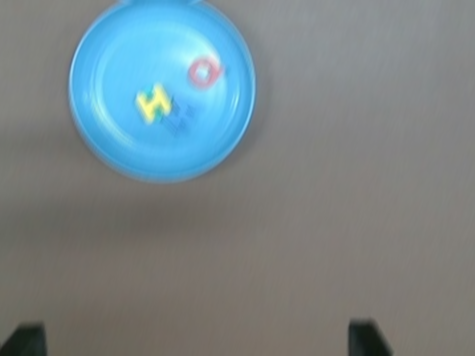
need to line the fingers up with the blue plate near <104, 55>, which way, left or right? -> The blue plate near <104, 55>? left.
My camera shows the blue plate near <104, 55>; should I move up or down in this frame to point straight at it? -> Shift up.
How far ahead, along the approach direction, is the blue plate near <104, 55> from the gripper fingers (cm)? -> Approximately 40.9 centimetres.
